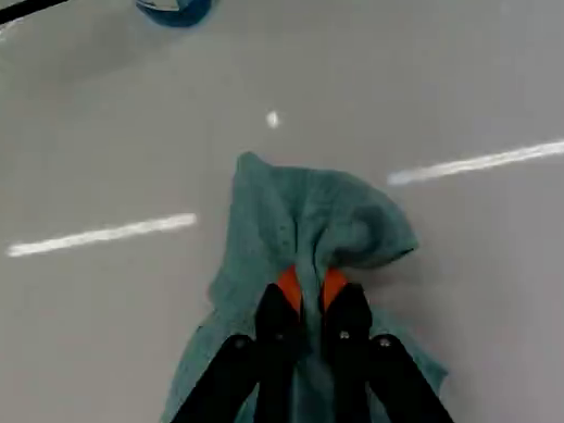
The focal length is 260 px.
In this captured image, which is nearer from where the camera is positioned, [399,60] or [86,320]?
[86,320]

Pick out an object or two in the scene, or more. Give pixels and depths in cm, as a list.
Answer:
- green towel [263,227]: 19.5 cm

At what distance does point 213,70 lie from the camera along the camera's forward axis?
310 millimetres

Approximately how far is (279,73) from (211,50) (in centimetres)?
9.2

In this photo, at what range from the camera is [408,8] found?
0.958 ft

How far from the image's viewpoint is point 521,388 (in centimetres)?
15.2

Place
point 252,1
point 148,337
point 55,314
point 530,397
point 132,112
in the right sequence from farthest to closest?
point 252,1 > point 132,112 > point 55,314 > point 148,337 > point 530,397

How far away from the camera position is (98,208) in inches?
10.61

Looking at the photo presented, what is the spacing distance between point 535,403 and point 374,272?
140 millimetres

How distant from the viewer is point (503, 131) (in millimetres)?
220

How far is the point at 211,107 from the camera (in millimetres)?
291

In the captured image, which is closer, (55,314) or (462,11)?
(55,314)

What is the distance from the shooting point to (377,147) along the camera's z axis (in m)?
0.24

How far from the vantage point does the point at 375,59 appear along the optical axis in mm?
275

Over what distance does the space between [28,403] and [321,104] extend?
14.37 inches

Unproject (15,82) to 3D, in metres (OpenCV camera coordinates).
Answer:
(-0.334, -0.162, 0.362)

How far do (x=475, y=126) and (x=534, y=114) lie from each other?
5.6cm

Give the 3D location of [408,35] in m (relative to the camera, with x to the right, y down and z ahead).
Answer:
(0.136, -0.189, 0.278)
